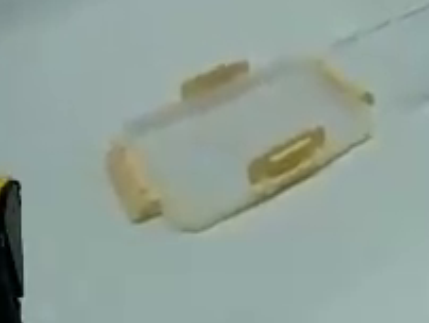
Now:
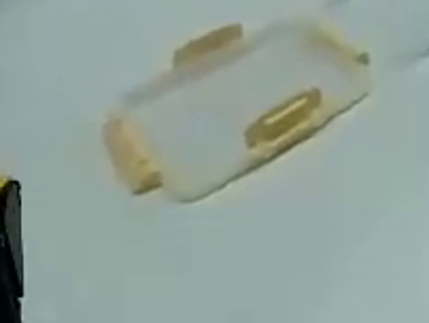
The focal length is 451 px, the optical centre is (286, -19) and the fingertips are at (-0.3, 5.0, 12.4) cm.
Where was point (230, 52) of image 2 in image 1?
[236, 86]
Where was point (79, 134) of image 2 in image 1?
[84, 159]
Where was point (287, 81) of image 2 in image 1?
[293, 119]
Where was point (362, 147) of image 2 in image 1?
[363, 187]
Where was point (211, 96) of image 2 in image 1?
[216, 129]
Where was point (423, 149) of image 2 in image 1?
[424, 191]
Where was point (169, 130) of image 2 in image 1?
[173, 160]
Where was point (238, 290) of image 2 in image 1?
[235, 319]
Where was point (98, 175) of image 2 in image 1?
[101, 201]
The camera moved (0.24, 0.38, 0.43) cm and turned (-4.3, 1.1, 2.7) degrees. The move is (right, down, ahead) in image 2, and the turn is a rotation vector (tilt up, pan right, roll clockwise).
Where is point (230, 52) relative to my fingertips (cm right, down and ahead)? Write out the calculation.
Match in image 1: (236, 86)
Lens distortion: small
Corrected for the turn = (236, 86) rotated by (4.3, -1.1, -2.7) degrees = (232, 53)
Disparity in x = 232 - 230 = 2 px, too small to triangulate
Depth ≈ 36.2 cm
Right of the camera = (x - centre x) * depth / focal length = (230 - 286) * 36.2 / 451 = -4.5 cm
Down from the camera = (y - centre y) * depth / focal length = (52 - (-19)) * 36.2 / 451 = 5.7 cm
Offset = (right, down, depth) - fingertips = (-4.5, 5.7, 36.2) - (-0.3, 5.0, 12.4) = (-4.2, 0.7, 23.8) cm
Between the fingers? no
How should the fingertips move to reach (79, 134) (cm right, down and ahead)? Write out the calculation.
Match in image 1: (84, 159)
Lens distortion: too large to triangulate
Depth ≈ 28.9 cm
Right of the camera ≈ -15.0 cm
Down from the camera ≈ 11.1 cm
Offset = (right, down, depth) - fingertips = (-15.0, 11.1, 28.9) - (-0.3, 5.0, 12.4) = (-14.7, 6.1, 16.5) cm
Between the fingers? no
